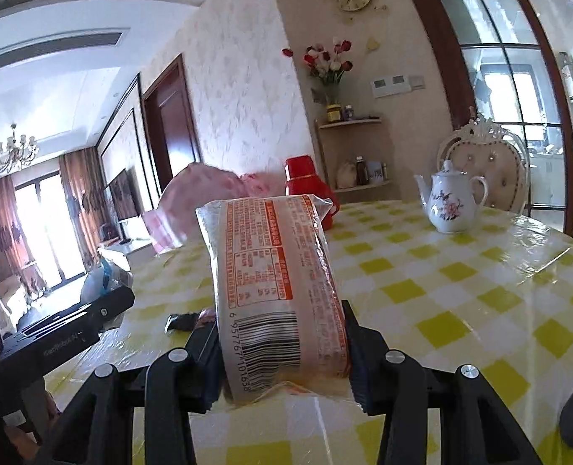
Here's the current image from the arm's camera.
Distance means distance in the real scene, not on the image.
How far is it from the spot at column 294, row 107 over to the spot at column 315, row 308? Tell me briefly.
Roughly 140.1 cm in a straight line.
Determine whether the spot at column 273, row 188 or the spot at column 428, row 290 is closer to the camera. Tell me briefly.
The spot at column 428, row 290.
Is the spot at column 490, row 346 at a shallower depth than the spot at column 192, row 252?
yep
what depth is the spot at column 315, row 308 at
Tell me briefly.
It's 9.6 cm away.
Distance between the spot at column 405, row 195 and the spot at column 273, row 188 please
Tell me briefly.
Estimated: 80.8 cm.
